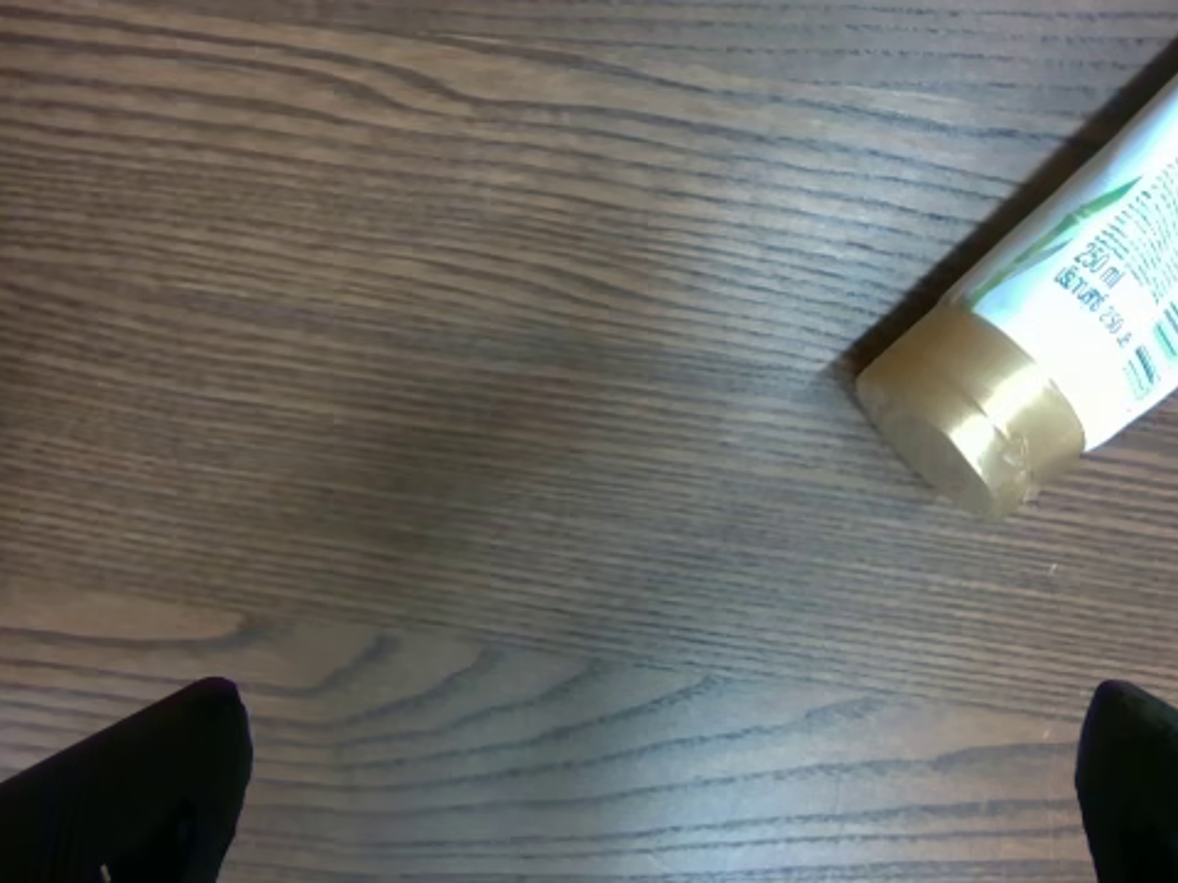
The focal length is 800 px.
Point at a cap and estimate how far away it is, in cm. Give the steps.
Location: (968, 405)
Edges: (899, 340), (1042, 482)
Apparent span = sqrt((1042 - 899)^2 + (482 - 340)^2) = 202 px
Real span ≈ 4.4 cm
Depth = focal length * real span / apparent span = 800 * 4.4 / 202 = 17.4 cm
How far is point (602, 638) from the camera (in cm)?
23.1
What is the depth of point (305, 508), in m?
0.23
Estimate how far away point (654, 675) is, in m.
0.23
